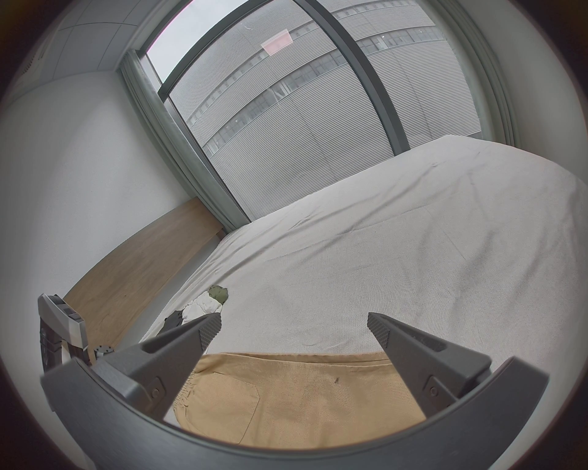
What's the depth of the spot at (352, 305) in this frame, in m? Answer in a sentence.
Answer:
The camera sees the spot at (352, 305) at a depth of 0.260 m.
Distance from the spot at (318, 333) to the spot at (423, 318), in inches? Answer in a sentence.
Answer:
The spot at (423, 318) and the spot at (318, 333) are 6.7 in apart.
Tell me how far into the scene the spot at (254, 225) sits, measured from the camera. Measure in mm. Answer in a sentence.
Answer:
In camera coordinates, the spot at (254, 225) has a depth of 1177 mm.
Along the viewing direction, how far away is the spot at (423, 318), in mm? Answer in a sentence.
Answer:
The camera is separated from the spot at (423, 318) by 168 mm.
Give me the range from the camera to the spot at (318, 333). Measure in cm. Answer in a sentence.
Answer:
The camera is separated from the spot at (318, 333) by 24.8 cm.
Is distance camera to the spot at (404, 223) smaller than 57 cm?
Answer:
yes
